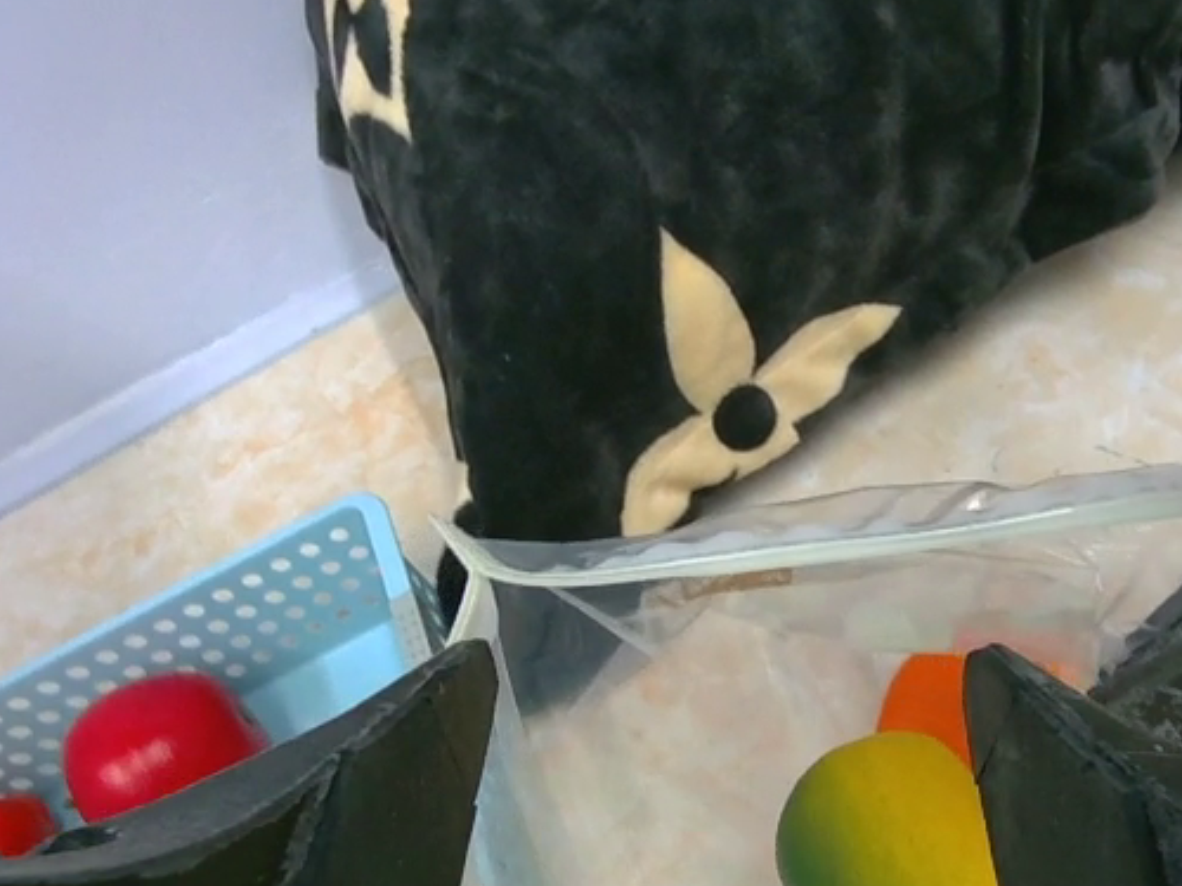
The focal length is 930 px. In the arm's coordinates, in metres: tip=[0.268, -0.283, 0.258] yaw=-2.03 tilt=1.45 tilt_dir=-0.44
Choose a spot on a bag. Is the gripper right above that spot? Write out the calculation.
Bag: pixel (599, 849)
Where the gripper would land: (825, 835)
Offset right in the image ≈ -0.113 m
Offset up in the image ≈ 0.038 m
Image right, in the arm's axes = (cos(yaw), sin(yaw)) = (cos(-2.03), sin(-2.03)) = (-0.443, -0.896)
Image up, in the arm's axes = (-sin(yaw), cos(yaw)) = (0.896, -0.443)
Move = offset right · image right + offset up · image up = -0.113 · (-0.443, -0.896) + 0.038 · (0.896, -0.443) = (0.084, 0.084) m
Goal = tip + move = (0.268, -0.283) + (0.084, 0.084) = (0.352, -0.199) m
Length of the move = √(0.084² + 0.084²) = 0.119 m
Lined up (within 0.02 m)? 0.119 ≥ 0.02, so no
